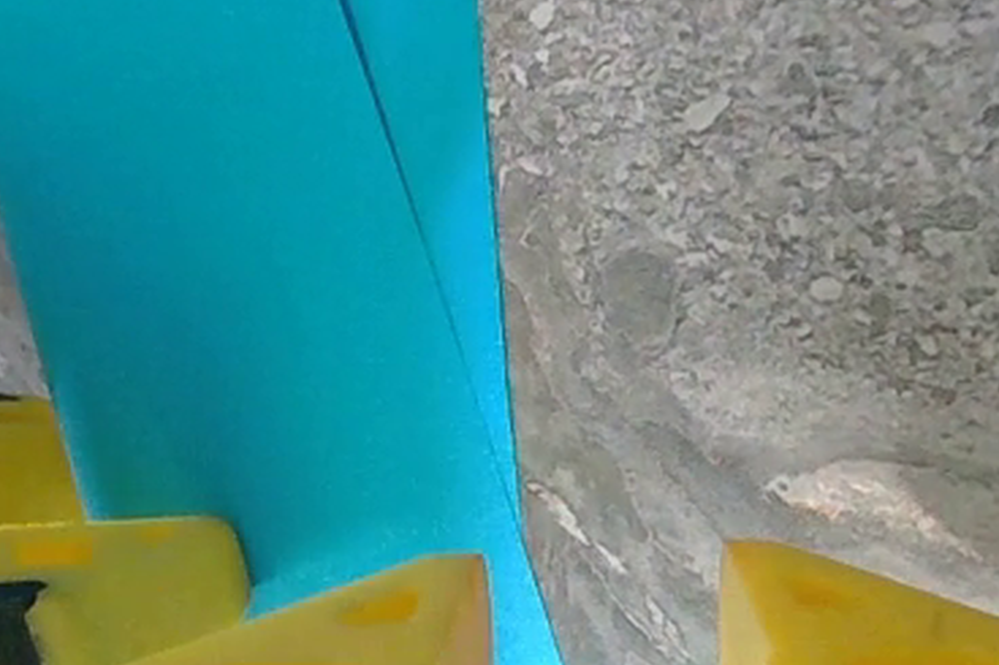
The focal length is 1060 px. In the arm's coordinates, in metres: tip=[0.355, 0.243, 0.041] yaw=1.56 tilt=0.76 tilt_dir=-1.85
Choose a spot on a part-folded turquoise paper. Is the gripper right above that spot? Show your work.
Part-folded turquoise paper: at (256, 346)
Spot straight below the gripper: (764, 488)
Gap right in the image ≈ -0.082 m
Gap up in the image ≈ -0.003 m
Image right, in the arm's axes = (cos(yaw), sin(yaw)) = (cos(1.56), sin(1.56)) = (0.011, 1.000)
Image up, in the arm's axes = (-sin(yaw), cos(yaw)) = (-1.000, 0.011)
Move = gap right · image right + gap up · image up = -0.082 · (0.011, 1.000) + (-0.003) · (-1.000, 0.011) = (0.002, -0.082) m
Goal = tip + move = (0.355, 0.243) + (0.002, -0.082) = (0.357, 0.161) m
Length of the move = √(0.002² + (-0.082)²) = 0.082 m
Lined up (within 0.02 m)? 0.082 ≥ 0.02, so no
